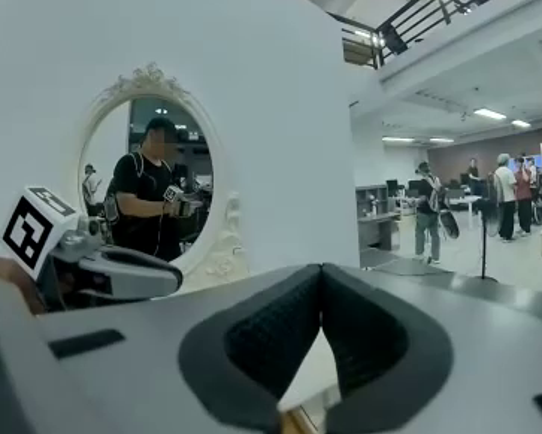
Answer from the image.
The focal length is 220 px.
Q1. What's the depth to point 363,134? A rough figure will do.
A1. 163 in

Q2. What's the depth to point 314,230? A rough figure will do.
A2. 36 in

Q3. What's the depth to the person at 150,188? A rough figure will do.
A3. 30 in

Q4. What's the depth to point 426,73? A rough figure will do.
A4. 73 in

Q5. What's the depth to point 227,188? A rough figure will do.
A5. 31 in

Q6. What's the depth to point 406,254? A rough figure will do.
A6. 141 in

